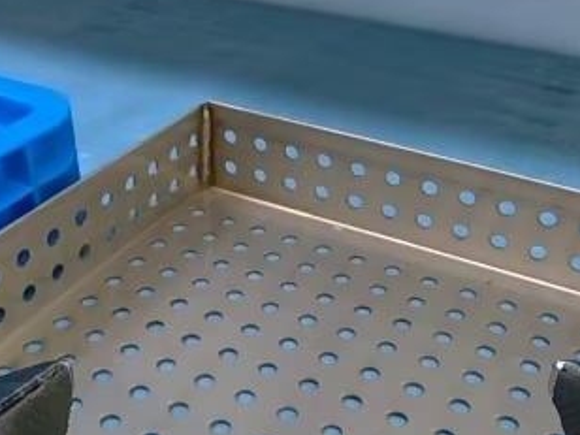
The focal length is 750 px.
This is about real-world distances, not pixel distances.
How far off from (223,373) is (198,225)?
3.64 inches

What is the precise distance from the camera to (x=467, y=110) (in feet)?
1.341

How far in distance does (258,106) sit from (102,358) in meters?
0.209

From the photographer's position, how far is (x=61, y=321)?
0.821ft

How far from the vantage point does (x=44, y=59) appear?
0.466 m

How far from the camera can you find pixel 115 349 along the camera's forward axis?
9.30 inches

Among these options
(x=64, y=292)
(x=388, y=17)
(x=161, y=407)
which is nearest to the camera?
(x=161, y=407)

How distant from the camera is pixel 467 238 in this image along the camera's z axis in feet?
0.956

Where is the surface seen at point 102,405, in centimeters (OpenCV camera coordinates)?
(-5.7, 5.7, 21.5)

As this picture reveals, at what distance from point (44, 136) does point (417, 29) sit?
338 mm

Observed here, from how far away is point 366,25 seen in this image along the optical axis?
535 millimetres

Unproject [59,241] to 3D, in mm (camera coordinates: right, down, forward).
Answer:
(-82, 9, 257)

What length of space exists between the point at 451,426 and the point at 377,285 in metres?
0.070

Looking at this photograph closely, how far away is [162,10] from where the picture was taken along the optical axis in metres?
0.552

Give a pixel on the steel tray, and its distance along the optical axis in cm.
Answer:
(441, 326), 25.3 cm

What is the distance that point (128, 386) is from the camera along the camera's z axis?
22.1cm

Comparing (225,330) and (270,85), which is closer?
(225,330)

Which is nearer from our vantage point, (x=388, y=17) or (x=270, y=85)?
(x=270, y=85)
